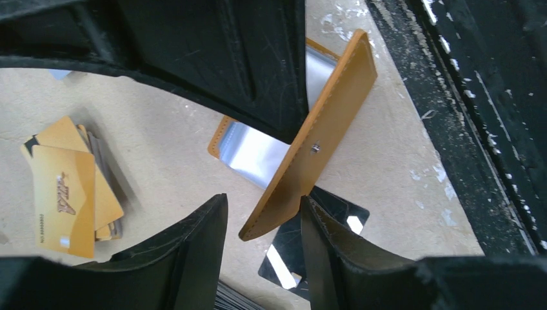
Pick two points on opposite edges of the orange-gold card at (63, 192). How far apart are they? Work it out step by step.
True size ≈ 8.4 cm
Edge pixels: (63, 149), (63, 252)
Size in pixels = 252 - 149 = 103 px
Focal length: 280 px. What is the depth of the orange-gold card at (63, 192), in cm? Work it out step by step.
Distance = focal length * true size / size in pixels = 280 * 8.4 / 103 = 22.8 cm
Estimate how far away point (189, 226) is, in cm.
10.0
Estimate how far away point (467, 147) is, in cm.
19.4
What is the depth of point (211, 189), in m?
0.213
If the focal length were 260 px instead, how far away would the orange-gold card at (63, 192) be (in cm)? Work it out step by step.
Distance = focal length * true size / size in pixels = 260 * 8.4 / 103 = 21.2 cm
